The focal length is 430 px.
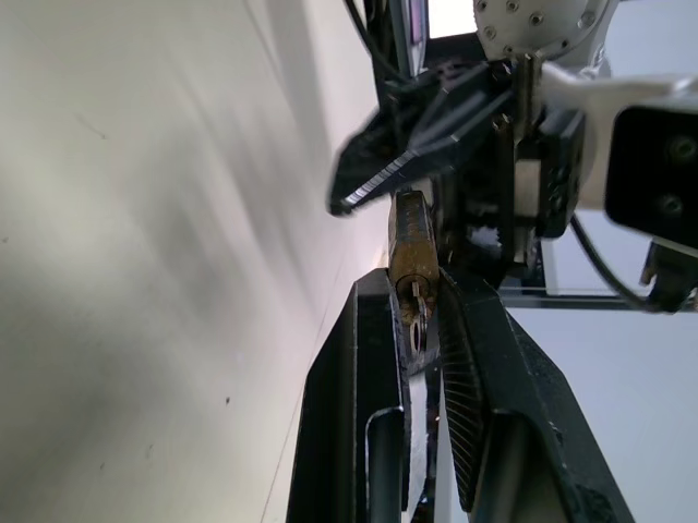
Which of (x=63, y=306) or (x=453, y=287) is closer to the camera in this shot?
(x=453, y=287)

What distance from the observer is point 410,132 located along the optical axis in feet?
0.388

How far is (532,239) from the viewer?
13.8 centimetres

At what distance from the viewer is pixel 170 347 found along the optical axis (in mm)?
156

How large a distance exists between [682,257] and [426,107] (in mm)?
101

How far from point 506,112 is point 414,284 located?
6.7cm

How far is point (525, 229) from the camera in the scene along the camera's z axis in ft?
0.443

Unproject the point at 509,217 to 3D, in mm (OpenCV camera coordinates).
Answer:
(52, -14, 134)

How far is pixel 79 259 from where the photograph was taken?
4.84 inches

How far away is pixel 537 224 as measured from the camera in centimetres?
13.3

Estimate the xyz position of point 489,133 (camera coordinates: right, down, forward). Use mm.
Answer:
(42, -37, 123)

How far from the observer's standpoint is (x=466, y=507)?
0.066 meters

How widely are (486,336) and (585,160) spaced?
10.0 centimetres

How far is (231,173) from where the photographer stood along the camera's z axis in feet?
0.656

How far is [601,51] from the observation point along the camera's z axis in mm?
160

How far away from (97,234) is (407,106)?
0.327ft

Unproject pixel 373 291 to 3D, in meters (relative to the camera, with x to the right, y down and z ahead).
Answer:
(0.006, 0.006, 0.084)

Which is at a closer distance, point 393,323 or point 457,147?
point 393,323

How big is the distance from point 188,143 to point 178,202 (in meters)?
0.026

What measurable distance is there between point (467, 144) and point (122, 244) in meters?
0.110

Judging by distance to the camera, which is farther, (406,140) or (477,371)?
(406,140)
